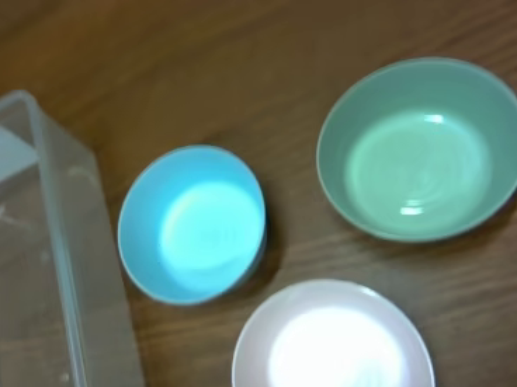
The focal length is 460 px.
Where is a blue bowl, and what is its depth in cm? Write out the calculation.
Position in the image: (191, 219)
Edge pixels: (118, 225), (264, 225)
Size in pixels = 264 − 118 = 146 px
True size ≈ 11.5 cm
Distance from the camera = focal length × true size ÷ size in pixels = 460 × 11.5 ÷ 146 = 36.2 cm
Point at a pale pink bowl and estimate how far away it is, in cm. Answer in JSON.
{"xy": [332, 379], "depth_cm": 31.3}
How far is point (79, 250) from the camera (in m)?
0.355
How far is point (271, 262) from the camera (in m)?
0.354
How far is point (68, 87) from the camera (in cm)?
48.9
